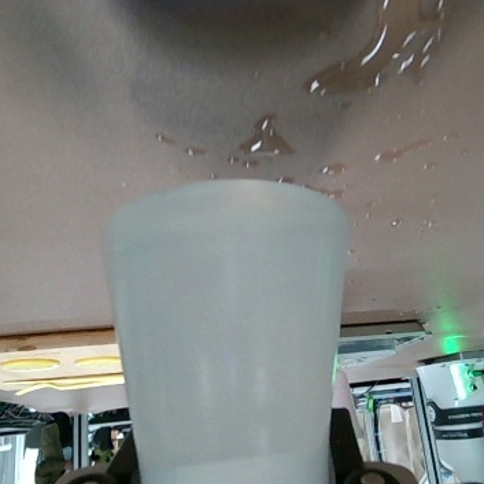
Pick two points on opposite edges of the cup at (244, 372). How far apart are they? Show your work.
Real size ~ 5.1 cm
Endpoints: (125, 372), (331, 372)
Apparent size = 331 - 125 = 206 px
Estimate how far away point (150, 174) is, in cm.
23.2
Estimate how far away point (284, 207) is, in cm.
12.3
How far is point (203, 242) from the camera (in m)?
0.120
